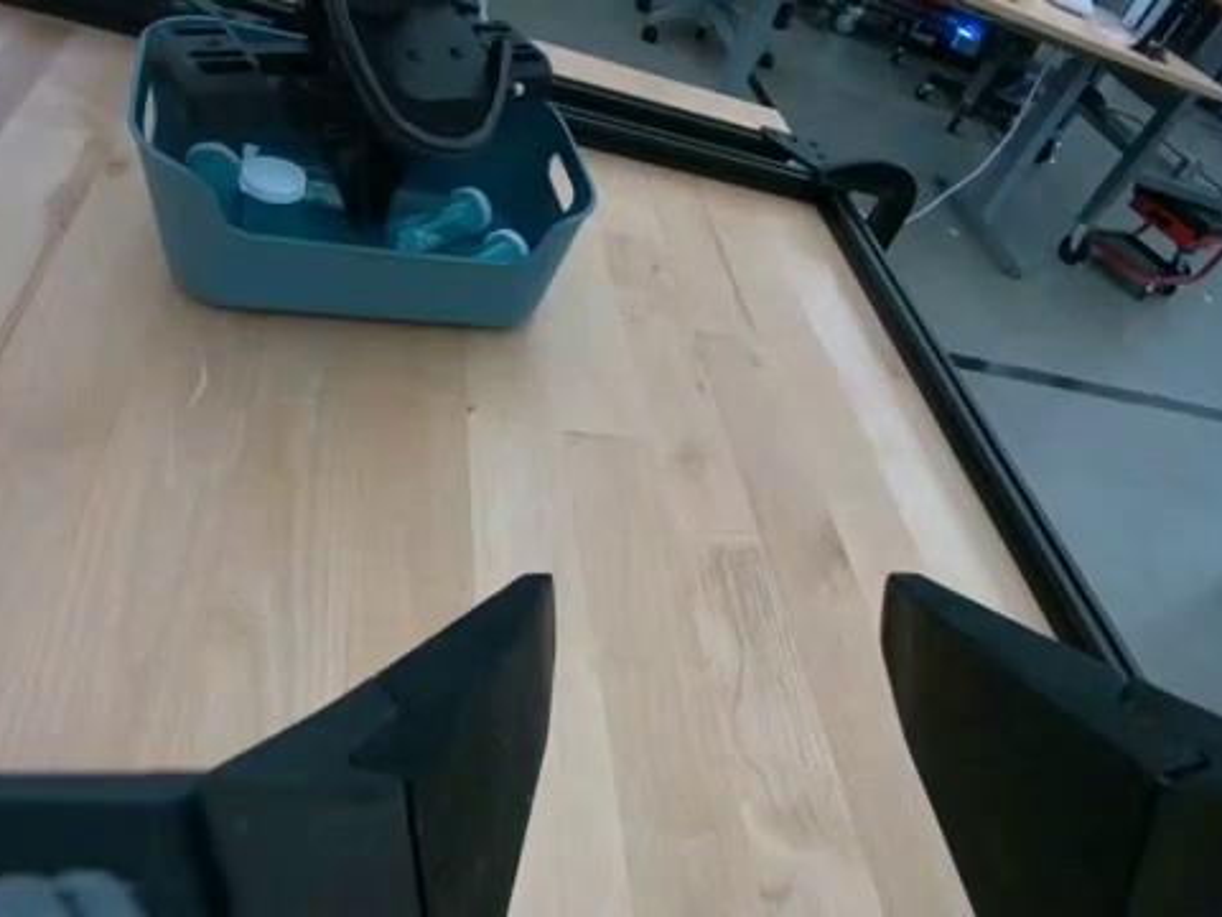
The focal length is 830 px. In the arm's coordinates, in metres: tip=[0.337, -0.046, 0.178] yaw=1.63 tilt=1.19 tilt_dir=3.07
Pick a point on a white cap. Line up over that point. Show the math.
White cap: at (268, 179)
Spot straight below the gripper: below the image
Error right in the image: about -0.144 m
Error up in the image: about 0.284 m
Image right, in the arm's axes = (cos(yaw), sin(yaw)) = (cos(1.63), sin(1.63)) = (-0.059, 0.998)
Image up, in the arm's axes = (-sin(yaw), cos(yaw)) = (-0.998, -0.059)
Move = error right * image right + error up * image up = -0.144 * (-0.059, 0.998) + 0.284 * (-0.998, -0.059) = (-0.275, -0.160) m
Target = tip + move = (0.337, -0.046) + (-0.275, -0.160) = (0.062, -0.206) m
Length of the move = sqrt((-0.275)^2 + (-0.160)^2) = 0.318 m
Already lined up (within 0.02 m)? 0.318 >= 0.02, so no
